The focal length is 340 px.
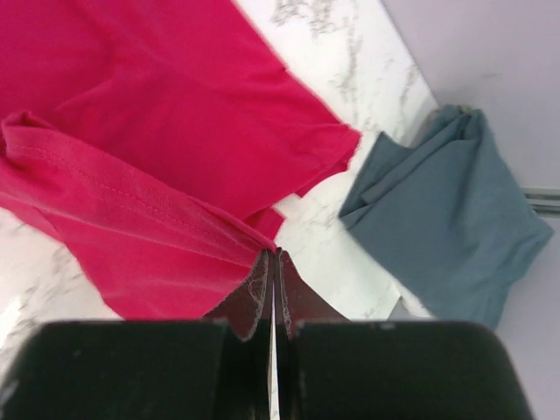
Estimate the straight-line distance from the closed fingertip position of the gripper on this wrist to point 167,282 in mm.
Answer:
108

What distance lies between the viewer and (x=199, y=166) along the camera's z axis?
30.0cm

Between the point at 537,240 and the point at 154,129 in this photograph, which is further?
the point at 537,240

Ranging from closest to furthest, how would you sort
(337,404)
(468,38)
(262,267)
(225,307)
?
(337,404) < (225,307) < (262,267) < (468,38)

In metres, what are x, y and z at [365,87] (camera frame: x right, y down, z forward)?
(0.103, -0.147, 0.403)

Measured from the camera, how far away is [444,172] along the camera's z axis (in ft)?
1.298

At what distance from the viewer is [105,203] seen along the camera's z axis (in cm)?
18.9

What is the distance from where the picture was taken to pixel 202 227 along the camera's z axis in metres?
0.171

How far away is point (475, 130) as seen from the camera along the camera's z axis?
0.390 m

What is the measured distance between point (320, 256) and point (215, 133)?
18.4cm

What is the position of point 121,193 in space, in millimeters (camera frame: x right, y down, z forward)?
(-85, -9, 185)

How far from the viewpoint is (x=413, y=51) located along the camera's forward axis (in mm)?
432

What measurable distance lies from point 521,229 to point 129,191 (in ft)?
1.486

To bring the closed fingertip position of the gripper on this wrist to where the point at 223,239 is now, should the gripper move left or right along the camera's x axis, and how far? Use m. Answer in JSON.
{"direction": "left", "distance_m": 0.025}

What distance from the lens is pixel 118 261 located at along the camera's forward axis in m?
0.242

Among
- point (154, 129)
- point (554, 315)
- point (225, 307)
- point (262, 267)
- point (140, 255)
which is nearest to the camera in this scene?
point (225, 307)

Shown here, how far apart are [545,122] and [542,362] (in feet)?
0.914

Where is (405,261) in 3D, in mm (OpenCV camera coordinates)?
(149, 59, 400)

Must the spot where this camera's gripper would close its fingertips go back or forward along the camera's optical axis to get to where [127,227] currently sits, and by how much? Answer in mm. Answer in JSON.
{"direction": "forward", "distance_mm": 40}

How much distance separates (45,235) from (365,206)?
312 mm

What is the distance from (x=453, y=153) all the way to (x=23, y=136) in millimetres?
407

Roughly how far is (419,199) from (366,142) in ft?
0.304

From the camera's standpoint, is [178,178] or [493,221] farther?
[493,221]

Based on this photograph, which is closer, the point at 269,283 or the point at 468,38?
the point at 269,283

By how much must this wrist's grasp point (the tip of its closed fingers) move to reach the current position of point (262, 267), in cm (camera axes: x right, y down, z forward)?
(-0.4, -0.1, -2.7)

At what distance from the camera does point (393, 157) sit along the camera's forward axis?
0.426 meters

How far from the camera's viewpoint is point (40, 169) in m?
0.199
